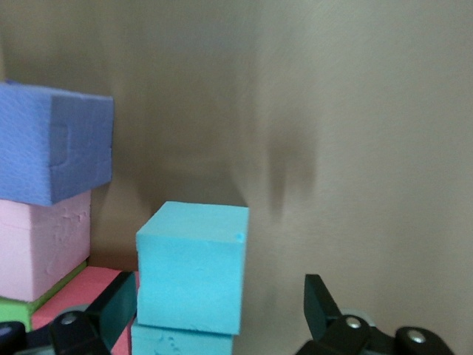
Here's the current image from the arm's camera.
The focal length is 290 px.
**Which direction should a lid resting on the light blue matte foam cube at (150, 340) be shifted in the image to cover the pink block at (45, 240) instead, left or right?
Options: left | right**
left

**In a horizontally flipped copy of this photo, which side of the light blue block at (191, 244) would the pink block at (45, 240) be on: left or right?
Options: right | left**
right

